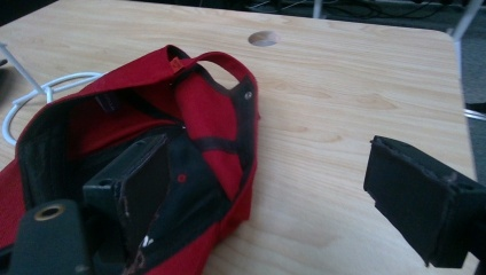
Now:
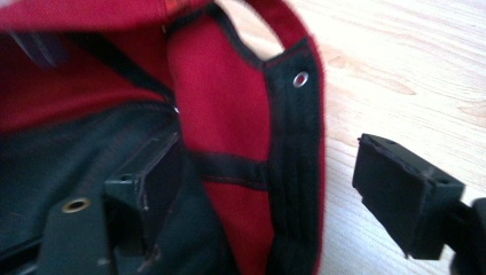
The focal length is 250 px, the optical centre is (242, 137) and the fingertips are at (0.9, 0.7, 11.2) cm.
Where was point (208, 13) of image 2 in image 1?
[194, 70]
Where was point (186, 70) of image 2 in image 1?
[186, 102]
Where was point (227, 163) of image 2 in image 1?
[213, 141]
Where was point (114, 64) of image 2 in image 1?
[145, 108]
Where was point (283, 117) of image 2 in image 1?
[240, 115]
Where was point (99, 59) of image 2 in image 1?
[136, 106]
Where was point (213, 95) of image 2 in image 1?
[203, 111]
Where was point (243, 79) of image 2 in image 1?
[218, 101]
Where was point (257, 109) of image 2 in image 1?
[228, 114]
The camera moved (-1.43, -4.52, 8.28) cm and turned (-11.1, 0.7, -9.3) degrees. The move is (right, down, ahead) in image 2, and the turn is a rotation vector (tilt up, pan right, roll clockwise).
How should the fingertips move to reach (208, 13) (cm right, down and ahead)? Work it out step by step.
In image 1: (194, 70)
Lens distortion: small
Corrected for the turn = (194, 70) rotated by (11.1, -0.7, 9.3) degrees = (203, 7)
Shift in y = 7 − 13 = -6 px, too small to triangulate
Estimated depth ≈ 12.6 cm
Right of the camera = (x − centre x) × depth / focal length = (208 − 242) × 12.6 / 250 = -1.7 cm
Down from the camera = (y − centre y) × depth / focal length = (13 − 137) × 12.6 / 250 = -6.2 cm
From the fingertips = (right, down, depth) − fingertips = (-1.7, -6.2, 12.6) − (0.9, 0.7, 11.2) = (-2.6, -6.9, 1.4) cm
Between the fingers? no
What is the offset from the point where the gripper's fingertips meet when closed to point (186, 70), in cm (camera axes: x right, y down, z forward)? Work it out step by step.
In image 1: (186, 102)
Lens distortion: small
Corrected for the turn = (186, 102) rotated by (11.1, -0.7, 9.3) degrees = (191, 41)
Shift in y = 41 − 70 = -29 px
Pixels from centre = 41 − 137 = -96 px
Depth = (focal length × move down − pixels from centre × move ahead) / shift = (250 × (-4.52) − (-96) × 8.28) / (-29) = (-1130 − (-794.88)) / (-29) = -335.12 / (-29) = 11.6 cm
Right of the camera = (x − centre x) × depth / focal length = (186 − 242) × 11.6 / 250 = -2.6 cm
Down from the camera = (y − centre y) × depth / focal length = (70 − 137) × 11.6 / 250 = -3.1 cm
From the fingertips = (right, down, depth) − fingertips = (-2.6, -3.1, 11.6) − (0.9, 0.7, 11.2) = (-3.5, -3.8, 0.4) cm
Between the fingers? no
